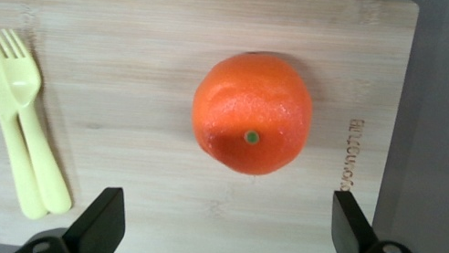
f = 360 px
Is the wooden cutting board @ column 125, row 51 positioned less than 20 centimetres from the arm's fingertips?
Yep.
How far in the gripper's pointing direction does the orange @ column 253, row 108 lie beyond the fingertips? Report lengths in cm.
3.6 centimetres.
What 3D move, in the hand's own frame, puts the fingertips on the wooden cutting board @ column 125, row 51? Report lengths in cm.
Left 7.7 centimetres, up 7.2 centimetres, forward 8.9 centimetres.
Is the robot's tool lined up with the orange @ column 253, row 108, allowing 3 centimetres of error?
Nope.
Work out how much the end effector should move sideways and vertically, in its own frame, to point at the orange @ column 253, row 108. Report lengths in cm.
Right 1.1 centimetres, up 4.1 centimetres.
